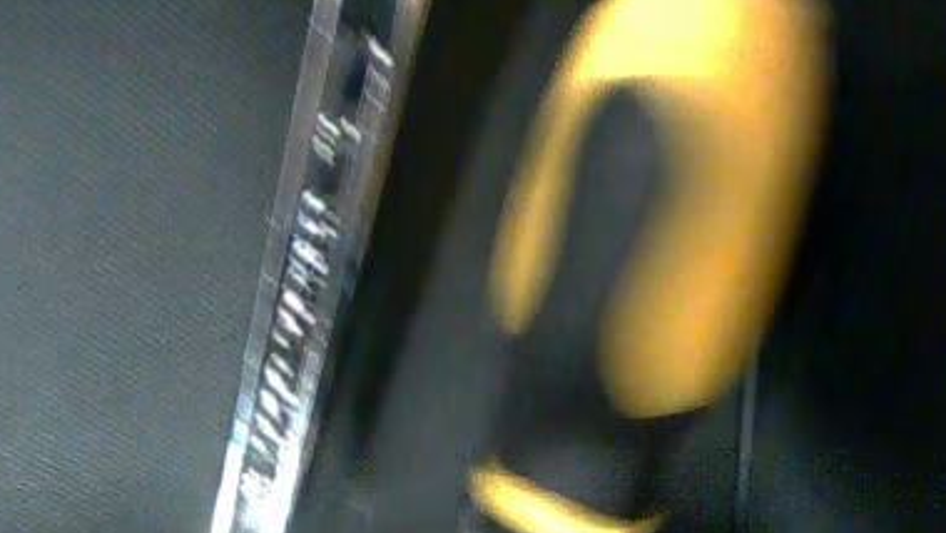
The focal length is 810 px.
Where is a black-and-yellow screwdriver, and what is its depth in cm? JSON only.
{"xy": [658, 198], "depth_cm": 8.6}
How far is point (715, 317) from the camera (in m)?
0.091
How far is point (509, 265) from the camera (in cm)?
10.3
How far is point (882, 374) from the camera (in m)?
0.099
